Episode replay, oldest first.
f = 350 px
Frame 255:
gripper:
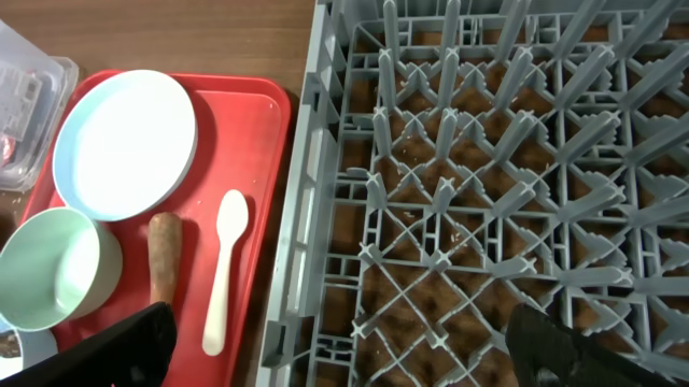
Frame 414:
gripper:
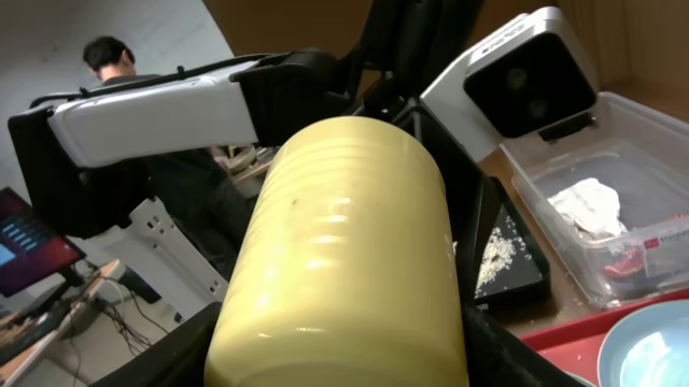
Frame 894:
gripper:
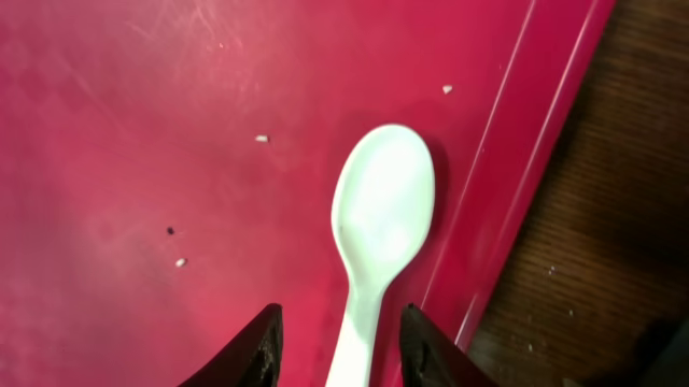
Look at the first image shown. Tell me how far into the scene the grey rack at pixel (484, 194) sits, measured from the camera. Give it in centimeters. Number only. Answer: 31.0
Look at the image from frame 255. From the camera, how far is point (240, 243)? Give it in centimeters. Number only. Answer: 35.4
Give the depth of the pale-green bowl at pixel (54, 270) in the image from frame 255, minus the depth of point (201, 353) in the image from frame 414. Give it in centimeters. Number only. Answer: 29.7
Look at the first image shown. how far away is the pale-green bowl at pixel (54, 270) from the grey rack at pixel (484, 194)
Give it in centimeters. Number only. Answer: 45.0
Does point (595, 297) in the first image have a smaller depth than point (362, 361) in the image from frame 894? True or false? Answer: false
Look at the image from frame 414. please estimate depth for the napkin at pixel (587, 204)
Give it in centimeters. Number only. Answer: 51.8
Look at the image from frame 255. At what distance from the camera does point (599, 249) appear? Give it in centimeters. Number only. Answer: 27.3
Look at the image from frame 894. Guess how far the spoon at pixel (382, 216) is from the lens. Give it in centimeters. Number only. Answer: 11.6
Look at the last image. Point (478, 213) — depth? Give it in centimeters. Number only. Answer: 11.6
